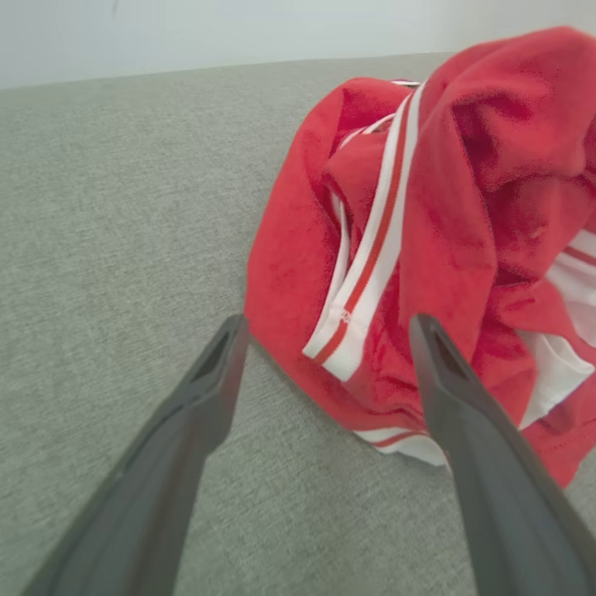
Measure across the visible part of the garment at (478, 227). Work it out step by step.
Actual span ≈ 14.1 cm
Edge pixels: (372, 443), (576, 31)
Span in the image = √((576 − 372)² + (443 − 31)²) = 460 px
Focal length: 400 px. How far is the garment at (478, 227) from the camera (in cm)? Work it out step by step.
Distance from the camera = focal length × actual span / span in the image = 400 × 14.1 / 460 = 12.3 cm
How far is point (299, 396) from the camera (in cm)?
16.2
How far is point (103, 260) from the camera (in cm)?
17.7
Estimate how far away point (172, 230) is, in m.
0.20
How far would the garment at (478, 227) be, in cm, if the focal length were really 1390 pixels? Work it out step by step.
Distance from the camera = focal length × actual span / span in the image = 1390 × 14.1 / 460 = 42.6 cm
